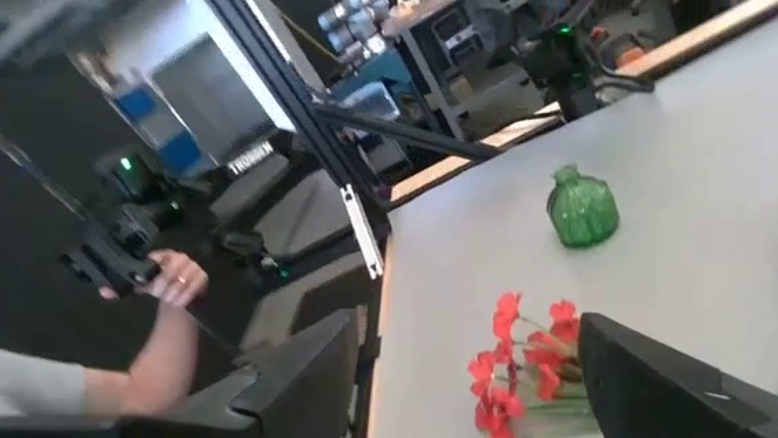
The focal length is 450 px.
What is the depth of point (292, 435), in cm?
6.7
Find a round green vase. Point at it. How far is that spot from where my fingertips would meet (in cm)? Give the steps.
Where the fingertips would meet: at (473, 326), depth ~ 10.9 cm
Round green vase: at (583, 208), depth ~ 44.3 cm
Ahead = object depth - fingertip depth = 44.3 - 10.9 = 33.4 cm
Right of the fingertips ~ 14.2 cm
Down from the fingertips ~ -6.0 cm
Distance = sqrt(ahead**2 + right**2 + down**2) = sqrt(33.4**2 + 14.2**2 + (-6.0)**2) = 36.8 cm
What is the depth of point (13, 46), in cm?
356.9
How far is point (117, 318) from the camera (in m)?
1.947
